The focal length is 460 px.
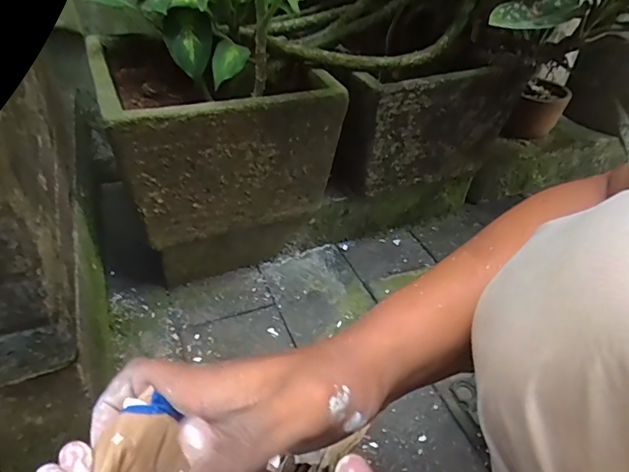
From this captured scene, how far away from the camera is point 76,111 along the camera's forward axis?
29.78 inches

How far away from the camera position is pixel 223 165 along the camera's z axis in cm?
59.6

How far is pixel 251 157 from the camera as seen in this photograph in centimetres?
60.6

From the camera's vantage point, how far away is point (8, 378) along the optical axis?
0.37 metres

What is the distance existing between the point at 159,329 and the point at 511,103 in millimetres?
655

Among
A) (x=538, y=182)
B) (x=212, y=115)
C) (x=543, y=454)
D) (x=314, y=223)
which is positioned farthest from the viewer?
(x=538, y=182)

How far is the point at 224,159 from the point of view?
0.59 metres

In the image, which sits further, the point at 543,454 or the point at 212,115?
the point at 212,115

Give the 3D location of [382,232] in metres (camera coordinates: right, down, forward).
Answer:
(0.128, -0.007, 0.868)

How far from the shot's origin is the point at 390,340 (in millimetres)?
249

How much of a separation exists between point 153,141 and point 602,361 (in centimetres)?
49.0

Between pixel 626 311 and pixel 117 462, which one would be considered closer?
pixel 626 311

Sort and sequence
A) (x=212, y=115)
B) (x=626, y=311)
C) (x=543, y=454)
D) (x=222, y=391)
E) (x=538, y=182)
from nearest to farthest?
(x=626, y=311) → (x=543, y=454) → (x=222, y=391) → (x=212, y=115) → (x=538, y=182)

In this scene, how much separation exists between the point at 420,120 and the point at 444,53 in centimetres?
9.8

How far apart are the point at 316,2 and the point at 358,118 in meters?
0.21

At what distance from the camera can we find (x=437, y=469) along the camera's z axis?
551mm

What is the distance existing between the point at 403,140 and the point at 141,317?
1.565 ft

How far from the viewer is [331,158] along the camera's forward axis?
0.67 metres

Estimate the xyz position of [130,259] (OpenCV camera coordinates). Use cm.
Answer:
(-33.8, 4.4, 85.3)

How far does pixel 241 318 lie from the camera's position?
699mm

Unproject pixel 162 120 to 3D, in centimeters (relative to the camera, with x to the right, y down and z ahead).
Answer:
(-17.0, -12.9, 51.8)

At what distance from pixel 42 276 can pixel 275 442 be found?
24.7 centimetres
